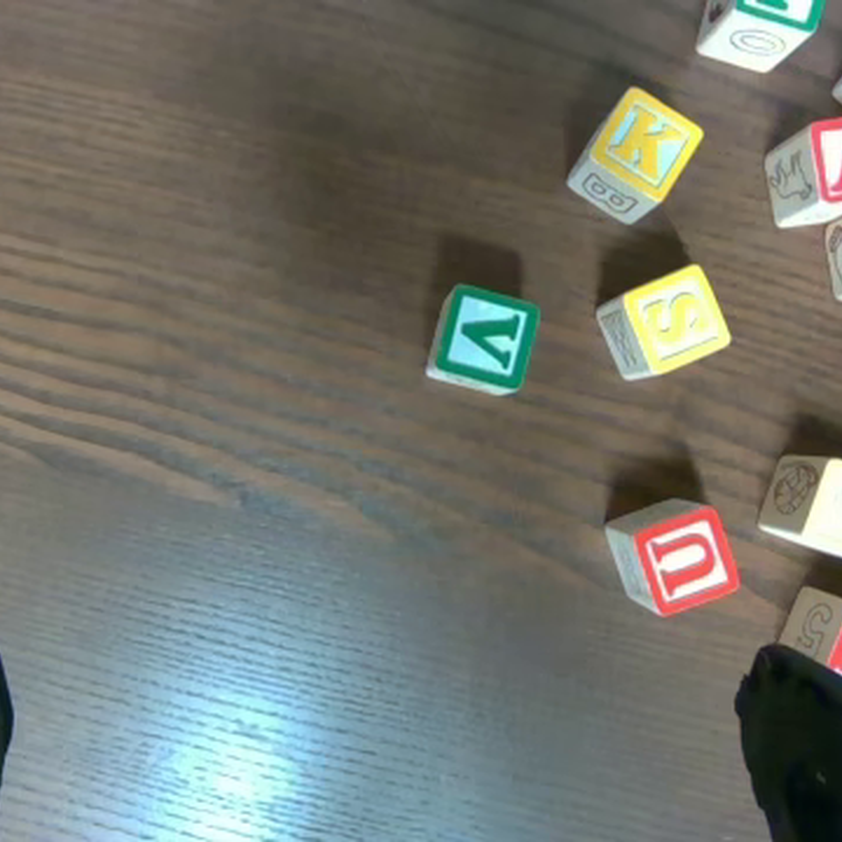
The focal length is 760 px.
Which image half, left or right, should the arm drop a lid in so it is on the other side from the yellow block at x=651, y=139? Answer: Left.
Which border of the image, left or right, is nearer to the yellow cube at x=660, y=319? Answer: Right.
